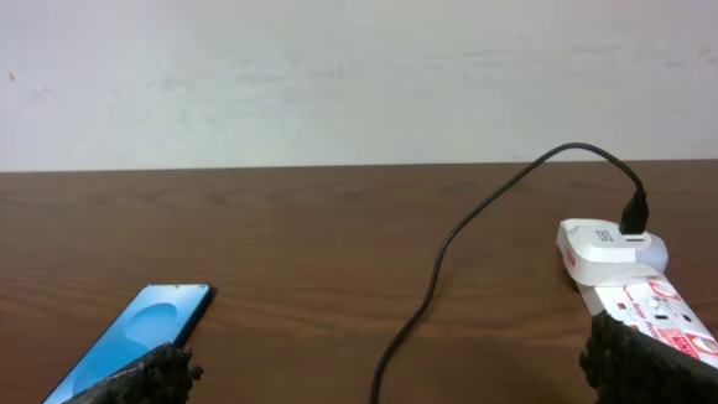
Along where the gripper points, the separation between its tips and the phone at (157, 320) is 20.5 cm.
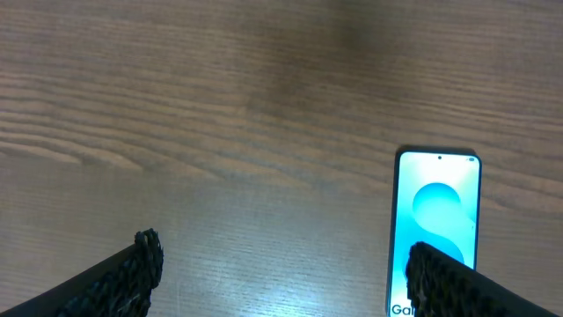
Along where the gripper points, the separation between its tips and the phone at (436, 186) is 15.0 cm.
